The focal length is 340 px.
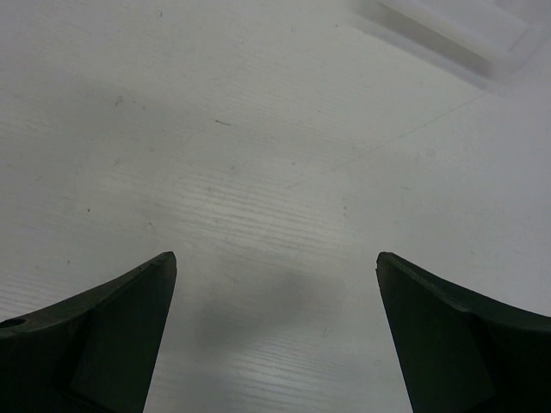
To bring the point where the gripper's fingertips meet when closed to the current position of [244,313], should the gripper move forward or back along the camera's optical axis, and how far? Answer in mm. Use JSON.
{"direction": "forward", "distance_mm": 45}

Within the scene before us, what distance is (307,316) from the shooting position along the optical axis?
7.99 inches

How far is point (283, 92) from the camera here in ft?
0.730

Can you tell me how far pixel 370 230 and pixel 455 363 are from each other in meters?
0.140

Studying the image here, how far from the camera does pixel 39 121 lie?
7.24 inches

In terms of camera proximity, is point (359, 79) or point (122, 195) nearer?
point (122, 195)

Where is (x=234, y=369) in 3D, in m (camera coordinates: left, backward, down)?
(0.027, -0.189, 0.088)

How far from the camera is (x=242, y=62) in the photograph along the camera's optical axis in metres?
0.219

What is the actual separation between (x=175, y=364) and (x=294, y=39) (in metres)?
0.217

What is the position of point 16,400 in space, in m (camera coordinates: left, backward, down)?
(0.049, -0.062, 0.035)

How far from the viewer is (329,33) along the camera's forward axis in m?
0.238

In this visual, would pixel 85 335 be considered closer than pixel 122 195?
Yes

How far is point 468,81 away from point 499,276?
0.489 feet

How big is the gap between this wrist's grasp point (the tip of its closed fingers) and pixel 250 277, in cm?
5.6

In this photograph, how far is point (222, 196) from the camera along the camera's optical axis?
0.202 metres

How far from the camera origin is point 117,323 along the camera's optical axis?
9.4 cm

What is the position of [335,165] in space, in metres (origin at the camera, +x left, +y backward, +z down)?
(-0.035, -0.223, -0.030)

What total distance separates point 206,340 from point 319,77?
0.182m

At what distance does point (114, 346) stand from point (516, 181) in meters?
0.285

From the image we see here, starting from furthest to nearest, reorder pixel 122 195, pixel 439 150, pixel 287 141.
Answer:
1. pixel 439 150
2. pixel 287 141
3. pixel 122 195

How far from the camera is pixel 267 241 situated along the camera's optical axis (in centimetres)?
20.4

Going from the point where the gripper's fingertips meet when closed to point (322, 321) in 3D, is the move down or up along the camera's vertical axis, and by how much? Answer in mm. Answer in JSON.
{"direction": "down", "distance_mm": 48}

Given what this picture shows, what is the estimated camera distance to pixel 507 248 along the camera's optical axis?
0.804 ft

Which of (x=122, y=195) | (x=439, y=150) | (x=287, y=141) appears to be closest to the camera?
(x=122, y=195)

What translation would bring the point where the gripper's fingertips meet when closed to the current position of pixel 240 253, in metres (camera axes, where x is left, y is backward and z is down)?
(0.023, -0.050, 0.007)

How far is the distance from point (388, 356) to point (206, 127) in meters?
0.182
